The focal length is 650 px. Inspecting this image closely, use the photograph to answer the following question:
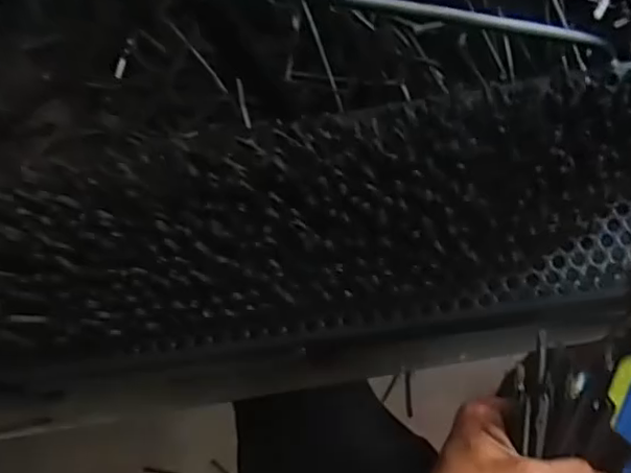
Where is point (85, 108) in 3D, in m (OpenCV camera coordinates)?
(-0.174, -0.096, 0.558)

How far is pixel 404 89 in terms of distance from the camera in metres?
0.470

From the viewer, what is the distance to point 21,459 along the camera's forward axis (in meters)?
1.155

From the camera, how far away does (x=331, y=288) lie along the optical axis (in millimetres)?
376

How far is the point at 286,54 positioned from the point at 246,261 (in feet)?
0.626

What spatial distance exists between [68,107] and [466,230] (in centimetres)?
35.6

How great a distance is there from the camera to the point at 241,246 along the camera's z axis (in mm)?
391

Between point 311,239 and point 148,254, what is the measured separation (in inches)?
3.91

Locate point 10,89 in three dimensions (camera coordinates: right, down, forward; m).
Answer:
(-0.237, -0.112, 0.583)

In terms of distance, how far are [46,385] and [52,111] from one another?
0.725 ft

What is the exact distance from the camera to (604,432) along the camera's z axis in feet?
0.972

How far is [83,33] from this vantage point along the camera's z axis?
0.574m

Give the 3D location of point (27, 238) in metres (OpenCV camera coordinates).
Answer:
(-0.174, 0.005, 0.436)

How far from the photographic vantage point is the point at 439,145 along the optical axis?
0.376 m

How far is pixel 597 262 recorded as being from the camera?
0.367m

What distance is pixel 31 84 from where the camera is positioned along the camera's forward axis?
58.3cm
